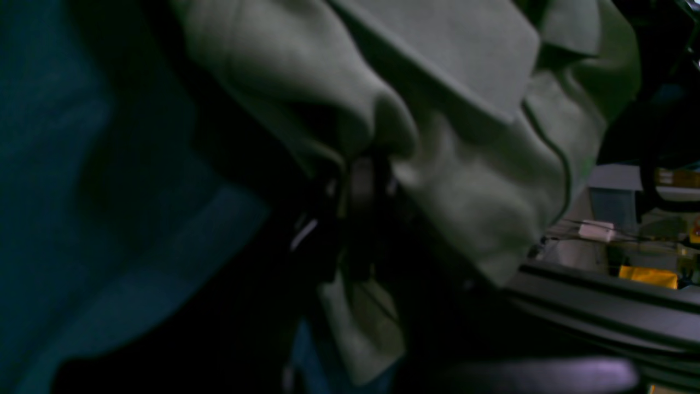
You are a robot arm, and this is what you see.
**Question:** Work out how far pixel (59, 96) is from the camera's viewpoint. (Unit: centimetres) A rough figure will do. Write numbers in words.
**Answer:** Eight centimetres

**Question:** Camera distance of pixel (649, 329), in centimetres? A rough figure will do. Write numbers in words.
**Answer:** Twenty-one centimetres

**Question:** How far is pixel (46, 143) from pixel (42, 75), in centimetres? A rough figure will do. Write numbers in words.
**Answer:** Two centimetres

